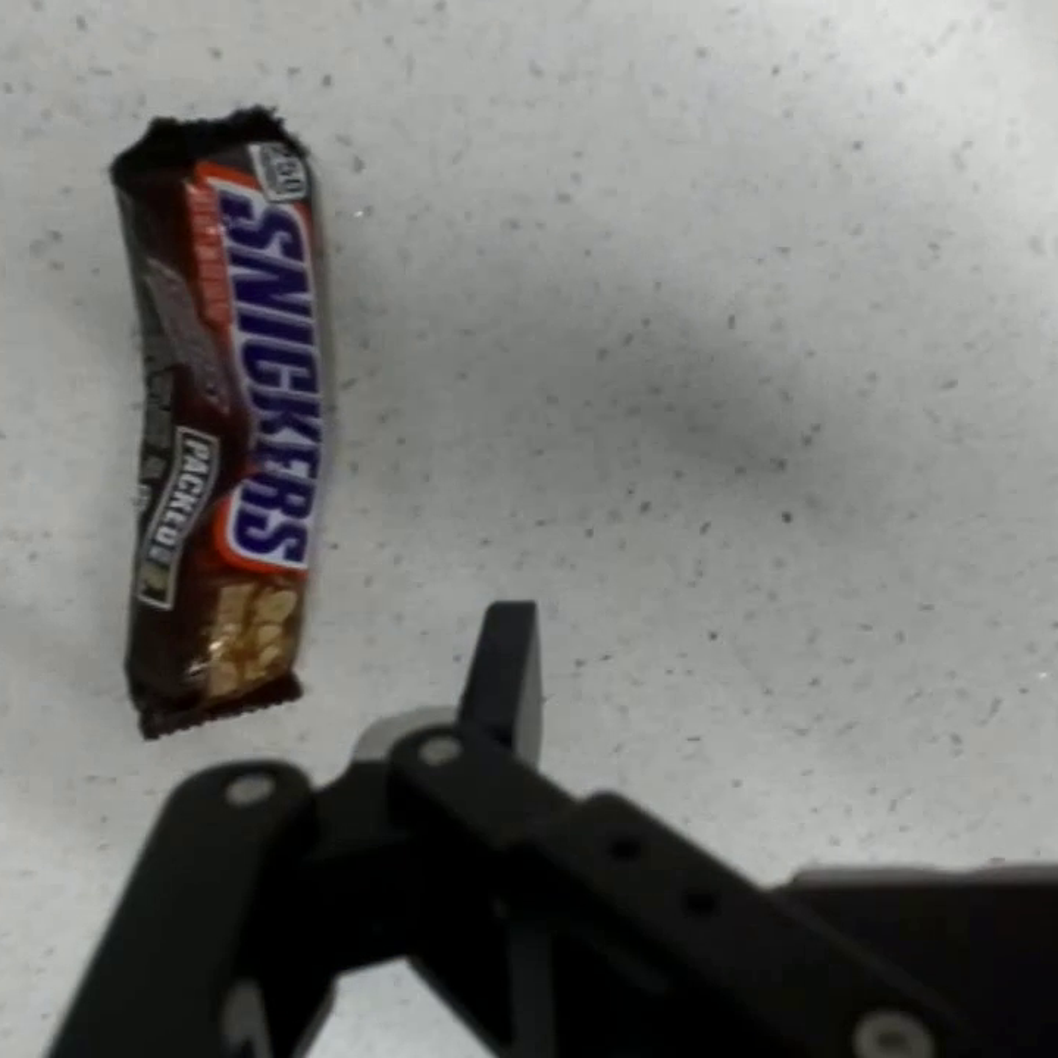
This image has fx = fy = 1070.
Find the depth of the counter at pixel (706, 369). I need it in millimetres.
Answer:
approximately 219 millimetres
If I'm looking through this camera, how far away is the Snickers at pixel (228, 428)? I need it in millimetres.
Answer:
approximately 210 millimetres
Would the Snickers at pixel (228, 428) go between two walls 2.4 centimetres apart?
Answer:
no
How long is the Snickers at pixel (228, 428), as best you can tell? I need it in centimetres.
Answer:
approximately 12.0 centimetres
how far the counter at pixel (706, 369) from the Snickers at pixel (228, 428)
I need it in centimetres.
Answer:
approximately 9.5 centimetres
